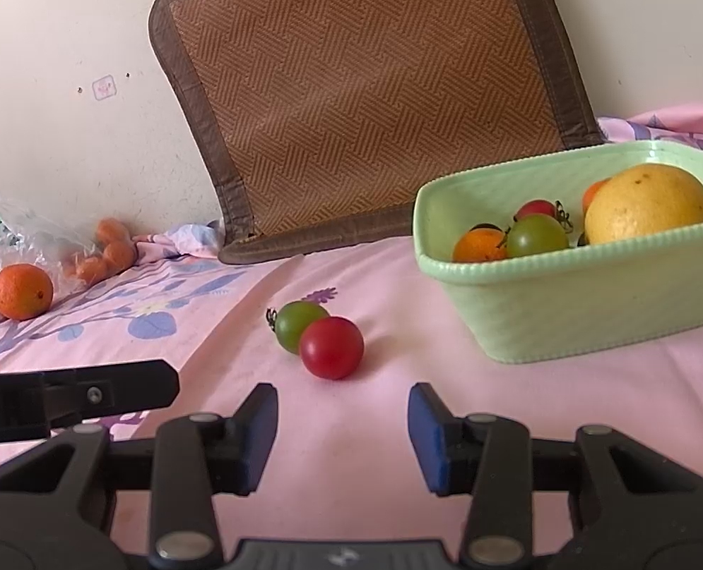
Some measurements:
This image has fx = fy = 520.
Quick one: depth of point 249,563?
5.4 centimeters.
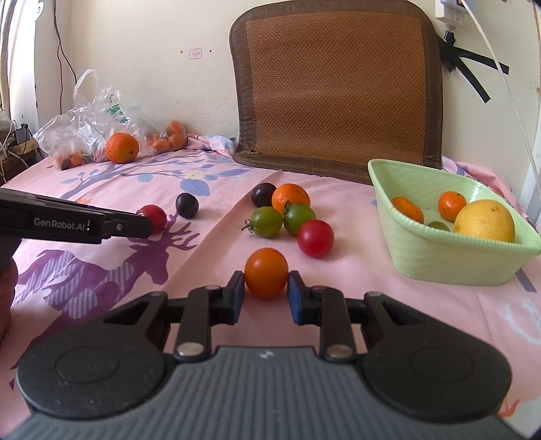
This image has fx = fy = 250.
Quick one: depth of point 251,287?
14.0 centimeters.
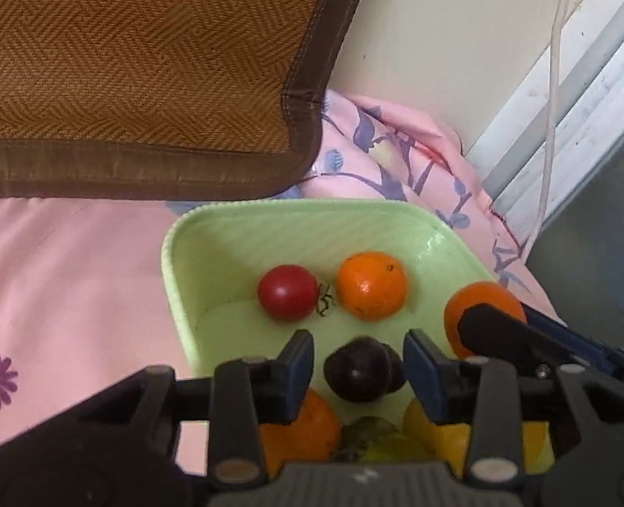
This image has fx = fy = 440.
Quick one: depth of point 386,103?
37.3 centimeters.
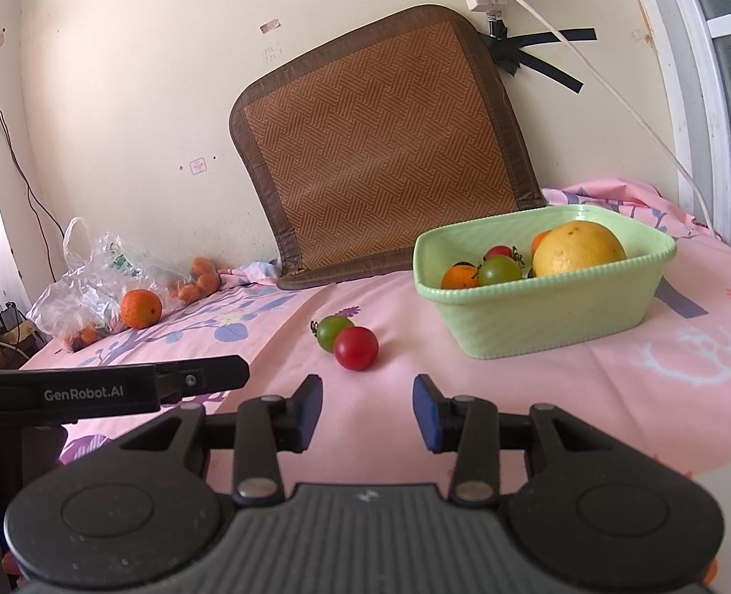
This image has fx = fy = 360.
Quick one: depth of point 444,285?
25.4 centimeters.
